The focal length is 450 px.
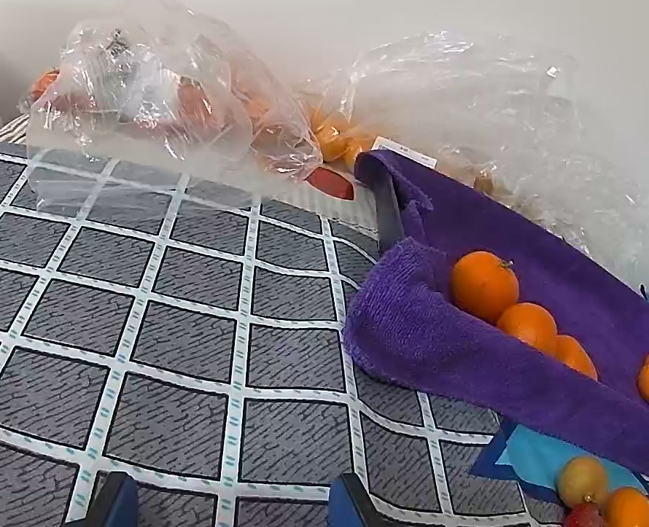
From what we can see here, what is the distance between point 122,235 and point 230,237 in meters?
0.054

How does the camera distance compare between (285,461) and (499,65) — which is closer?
(285,461)

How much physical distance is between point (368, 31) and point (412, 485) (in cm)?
42.4

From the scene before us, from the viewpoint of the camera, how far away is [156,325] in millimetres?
160

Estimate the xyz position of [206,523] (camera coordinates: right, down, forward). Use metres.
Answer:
(-0.031, 0.071, 0.105)

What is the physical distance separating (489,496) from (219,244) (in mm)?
166

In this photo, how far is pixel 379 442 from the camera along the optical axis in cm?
15.2

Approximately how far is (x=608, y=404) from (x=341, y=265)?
160 millimetres

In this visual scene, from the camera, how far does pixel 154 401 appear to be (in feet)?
0.434

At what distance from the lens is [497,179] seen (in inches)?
17.09

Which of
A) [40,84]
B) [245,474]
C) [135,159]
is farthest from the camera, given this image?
[40,84]

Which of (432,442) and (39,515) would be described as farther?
(432,442)

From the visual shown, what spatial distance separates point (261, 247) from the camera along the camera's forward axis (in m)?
0.224

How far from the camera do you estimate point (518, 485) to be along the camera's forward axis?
0.161 m

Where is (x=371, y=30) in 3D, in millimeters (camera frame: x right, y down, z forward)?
(59, -245, 422)

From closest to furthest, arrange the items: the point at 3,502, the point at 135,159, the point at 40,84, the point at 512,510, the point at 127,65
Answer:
the point at 3,502, the point at 512,510, the point at 135,159, the point at 127,65, the point at 40,84

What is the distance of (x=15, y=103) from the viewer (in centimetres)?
41.1

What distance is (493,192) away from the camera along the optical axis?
42.2 centimetres

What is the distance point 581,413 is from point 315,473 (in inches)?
5.93

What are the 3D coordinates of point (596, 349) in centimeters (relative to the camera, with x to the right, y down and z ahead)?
(21.8, 5.2, 30.4)

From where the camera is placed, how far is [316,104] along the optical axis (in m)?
0.389

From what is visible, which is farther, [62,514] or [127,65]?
[127,65]

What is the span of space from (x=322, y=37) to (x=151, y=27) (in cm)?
18.7
